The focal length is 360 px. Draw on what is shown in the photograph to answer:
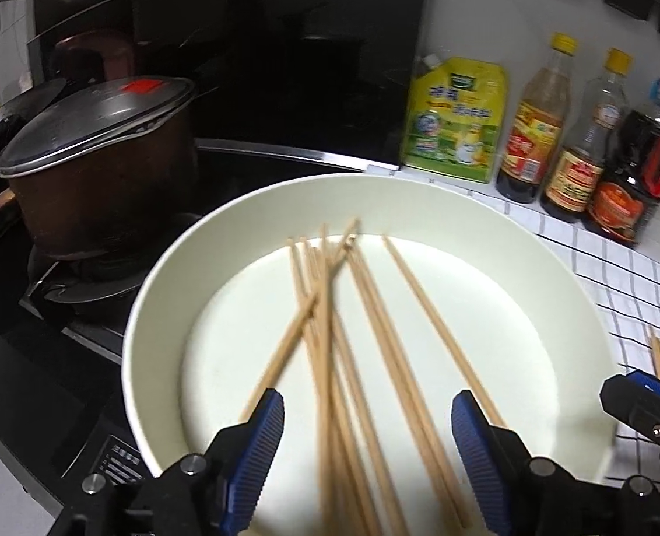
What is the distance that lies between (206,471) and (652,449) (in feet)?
1.09

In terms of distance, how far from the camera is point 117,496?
6.2 cm

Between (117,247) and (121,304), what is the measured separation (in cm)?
5.4

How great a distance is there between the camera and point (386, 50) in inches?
14.65

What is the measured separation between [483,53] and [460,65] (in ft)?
0.12

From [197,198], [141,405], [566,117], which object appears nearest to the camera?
[141,405]

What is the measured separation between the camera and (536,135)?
0.37 m

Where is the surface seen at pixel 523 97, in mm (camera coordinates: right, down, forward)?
(237, -226, 369)

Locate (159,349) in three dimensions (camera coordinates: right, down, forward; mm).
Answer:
(-104, 46, 194)

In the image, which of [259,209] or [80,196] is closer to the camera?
[80,196]

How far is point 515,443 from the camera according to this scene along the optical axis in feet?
0.25

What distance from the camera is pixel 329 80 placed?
423 mm

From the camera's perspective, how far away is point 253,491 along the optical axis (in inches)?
3.08

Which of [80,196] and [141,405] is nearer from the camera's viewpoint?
[141,405]

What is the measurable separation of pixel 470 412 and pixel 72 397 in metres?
0.28

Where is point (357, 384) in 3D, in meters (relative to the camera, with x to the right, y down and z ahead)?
(0.016, 0.071, 0.210)

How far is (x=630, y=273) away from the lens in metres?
0.33

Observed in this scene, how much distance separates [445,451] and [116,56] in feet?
1.36

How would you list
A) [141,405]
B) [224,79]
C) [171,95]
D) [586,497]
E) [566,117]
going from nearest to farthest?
[586,497] < [141,405] < [171,95] < [566,117] < [224,79]

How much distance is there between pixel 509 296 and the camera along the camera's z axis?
270 mm

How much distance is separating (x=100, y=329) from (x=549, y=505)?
1.058 feet

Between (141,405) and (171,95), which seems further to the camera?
(171,95)

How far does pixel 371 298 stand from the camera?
0.854 feet
